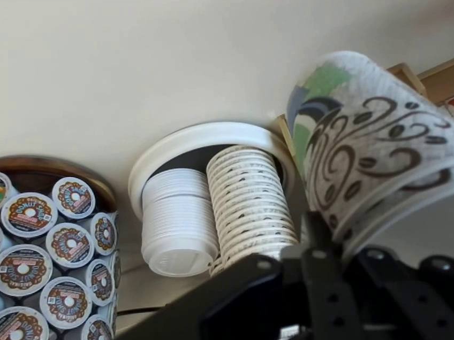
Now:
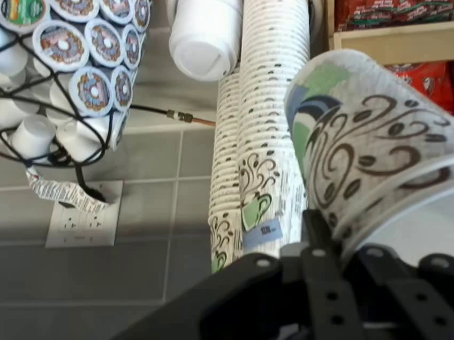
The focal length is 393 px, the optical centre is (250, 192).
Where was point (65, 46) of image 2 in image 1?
[18, 336]
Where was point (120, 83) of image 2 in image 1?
[94, 337]
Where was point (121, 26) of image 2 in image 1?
[83, 268]
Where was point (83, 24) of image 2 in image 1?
[37, 294]
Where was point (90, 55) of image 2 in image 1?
[51, 327]
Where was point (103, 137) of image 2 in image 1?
out of view
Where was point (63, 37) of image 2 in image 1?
[15, 326]
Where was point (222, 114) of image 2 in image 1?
hidden
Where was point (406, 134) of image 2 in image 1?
moved
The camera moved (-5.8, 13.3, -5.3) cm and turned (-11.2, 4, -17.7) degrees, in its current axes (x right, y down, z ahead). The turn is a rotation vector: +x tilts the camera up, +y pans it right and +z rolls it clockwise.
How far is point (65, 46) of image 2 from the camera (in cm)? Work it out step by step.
In image 1: (18, 336)
Lens distortion: small
Without the rotation = (18, 336) rotated by (11.2, -4, 17.7) degrees = (-34, 179)
Disparity in y = 179 - 46 = 133 px
Pixels from centre = 179 - 192 = -13 px
Depth = (focal length · move down - pixels from centre · move ahead) / disparity = (393 · 13.3 - (-13) · (-5.3)) / 133 = (5226.9 - 68.9) / 133 = 5158 / 133 = 38.8 cm
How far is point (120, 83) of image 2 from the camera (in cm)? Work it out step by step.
In image 1: (94, 337)
Lens distortion: small
Without the rotation = (94, 337) rotated by (11.2, -4, 17.7) degrees = (43, 202)
Disparity in y = 202 - 83 = 119 px
Pixels from centre = 202 - 192 = 10 px
Depth = (focal length · move down - pixels from centre · move ahead) / disparity = (393 · 13.3 - 10 · (-5.3)) / 119 = (5226.9 - (-53)) / 119 = 5279.9 / 119 = 44.4 cm
